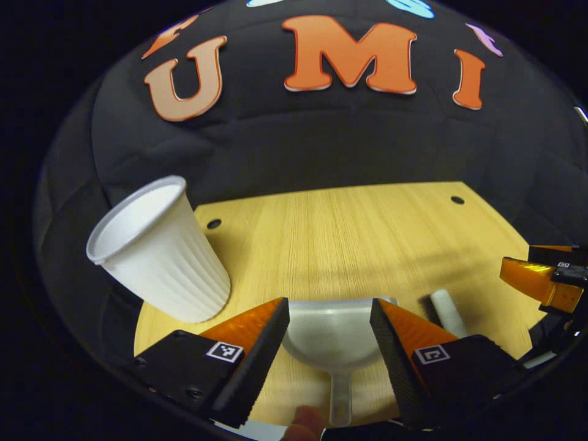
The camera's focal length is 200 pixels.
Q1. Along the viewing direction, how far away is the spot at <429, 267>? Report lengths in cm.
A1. Maybe 26.8 cm.

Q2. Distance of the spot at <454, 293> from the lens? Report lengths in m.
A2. The depth is 0.213 m.

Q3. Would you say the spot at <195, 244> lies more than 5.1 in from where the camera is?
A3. yes

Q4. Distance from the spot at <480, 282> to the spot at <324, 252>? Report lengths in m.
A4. Around 0.303 m.

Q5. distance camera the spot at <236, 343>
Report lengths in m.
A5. Roughly 0.080 m.

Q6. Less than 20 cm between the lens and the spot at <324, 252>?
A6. no

